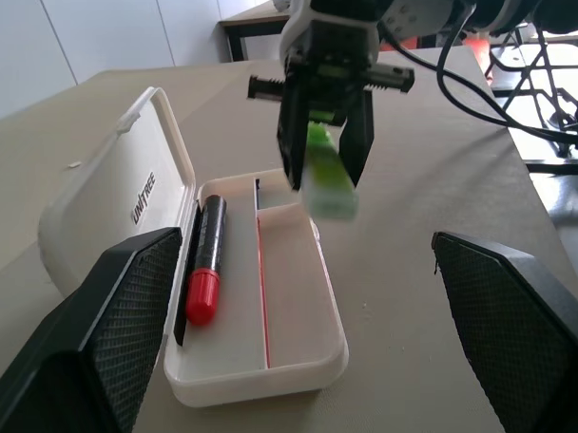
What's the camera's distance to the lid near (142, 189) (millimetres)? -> About 232 mm.
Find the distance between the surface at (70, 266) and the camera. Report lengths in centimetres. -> About 15 cm.
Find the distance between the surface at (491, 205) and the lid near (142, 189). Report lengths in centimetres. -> About 26 cm.
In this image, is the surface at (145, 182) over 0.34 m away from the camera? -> No.
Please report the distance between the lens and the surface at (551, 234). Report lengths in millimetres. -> About 257 mm.
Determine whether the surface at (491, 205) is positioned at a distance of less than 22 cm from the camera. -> No.
